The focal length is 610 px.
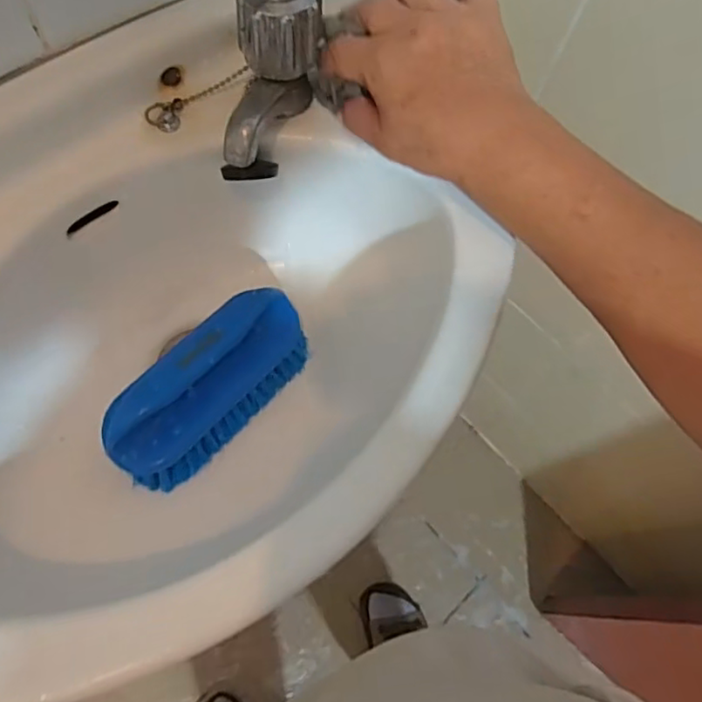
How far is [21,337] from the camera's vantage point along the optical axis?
35.9cm

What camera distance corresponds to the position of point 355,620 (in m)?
1.23

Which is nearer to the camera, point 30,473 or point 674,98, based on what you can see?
point 30,473

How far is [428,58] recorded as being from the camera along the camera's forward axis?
12.20 inches

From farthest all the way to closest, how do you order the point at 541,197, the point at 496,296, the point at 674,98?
the point at 674,98
the point at 496,296
the point at 541,197

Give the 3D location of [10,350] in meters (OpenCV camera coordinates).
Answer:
(-0.202, -0.002, 0.355)

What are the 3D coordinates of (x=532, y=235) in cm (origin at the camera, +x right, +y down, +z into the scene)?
(9.4, -6.2, 32.1)

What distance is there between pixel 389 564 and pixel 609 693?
0.85 metres

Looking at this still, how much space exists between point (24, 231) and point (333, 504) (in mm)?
232

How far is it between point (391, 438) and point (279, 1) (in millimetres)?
235

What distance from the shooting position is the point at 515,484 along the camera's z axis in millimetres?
1320

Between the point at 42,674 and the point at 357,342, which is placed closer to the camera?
the point at 42,674

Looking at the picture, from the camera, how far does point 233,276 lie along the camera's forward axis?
45.0cm

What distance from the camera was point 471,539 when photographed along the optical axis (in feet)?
4.36

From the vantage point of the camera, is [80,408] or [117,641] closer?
[117,641]

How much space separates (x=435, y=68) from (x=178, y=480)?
287 millimetres

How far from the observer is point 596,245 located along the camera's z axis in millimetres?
298

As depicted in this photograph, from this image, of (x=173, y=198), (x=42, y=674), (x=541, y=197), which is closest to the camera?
(x=42, y=674)

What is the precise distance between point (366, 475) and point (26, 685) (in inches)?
6.44

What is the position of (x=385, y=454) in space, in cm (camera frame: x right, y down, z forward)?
(1.6, 5.0, 31.9)

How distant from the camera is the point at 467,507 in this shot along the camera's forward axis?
133.9cm

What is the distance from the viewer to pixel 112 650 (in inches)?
10.41

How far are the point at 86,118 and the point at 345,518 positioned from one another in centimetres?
27.0
